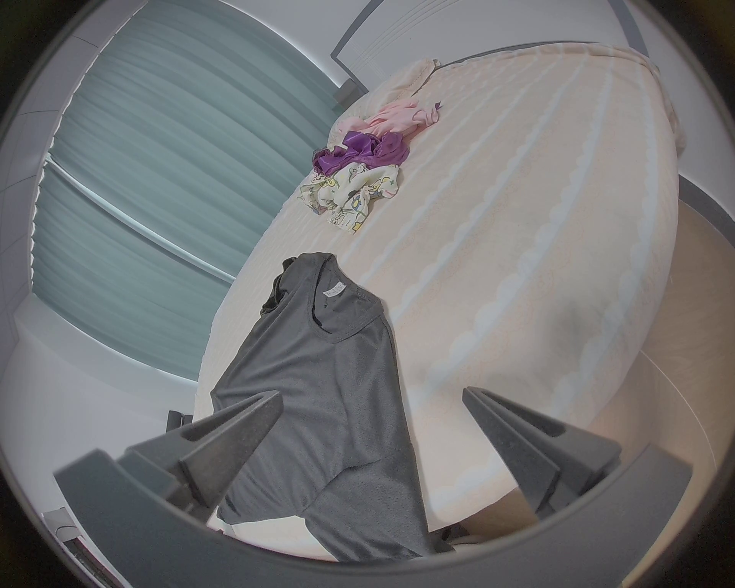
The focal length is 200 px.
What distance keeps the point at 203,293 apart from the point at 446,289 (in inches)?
80.21

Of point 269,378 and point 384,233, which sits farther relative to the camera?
point 269,378

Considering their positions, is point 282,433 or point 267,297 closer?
point 282,433

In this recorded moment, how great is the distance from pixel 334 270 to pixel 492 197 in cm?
24.2

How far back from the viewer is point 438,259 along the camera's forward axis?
19.6 centimetres

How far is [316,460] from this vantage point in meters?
0.174

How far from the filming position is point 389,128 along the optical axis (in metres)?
0.355

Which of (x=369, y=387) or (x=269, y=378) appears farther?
(x=269, y=378)

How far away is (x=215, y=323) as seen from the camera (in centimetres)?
116.2

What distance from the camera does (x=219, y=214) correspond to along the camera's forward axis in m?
1.252

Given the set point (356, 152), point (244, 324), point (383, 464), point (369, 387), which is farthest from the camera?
point (244, 324)

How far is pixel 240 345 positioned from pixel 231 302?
55.6 cm

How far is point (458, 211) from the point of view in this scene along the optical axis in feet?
0.667

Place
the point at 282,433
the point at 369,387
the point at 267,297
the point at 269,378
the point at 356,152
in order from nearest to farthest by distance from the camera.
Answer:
1. the point at 369,387
2. the point at 282,433
3. the point at 269,378
4. the point at 356,152
5. the point at 267,297

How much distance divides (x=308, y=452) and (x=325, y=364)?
10.9 centimetres

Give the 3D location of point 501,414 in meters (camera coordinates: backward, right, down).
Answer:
(-0.060, 0.052, 0.046)

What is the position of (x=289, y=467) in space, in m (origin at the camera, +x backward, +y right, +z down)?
(-0.192, -0.099, 0.219)

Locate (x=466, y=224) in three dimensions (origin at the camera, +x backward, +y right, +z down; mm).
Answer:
(-189, 105, -73)

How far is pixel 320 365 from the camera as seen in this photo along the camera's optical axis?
0.794ft

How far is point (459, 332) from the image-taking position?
0.492 ft

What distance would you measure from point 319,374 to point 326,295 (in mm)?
116

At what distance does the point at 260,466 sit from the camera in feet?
0.750

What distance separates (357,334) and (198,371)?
2.726 meters
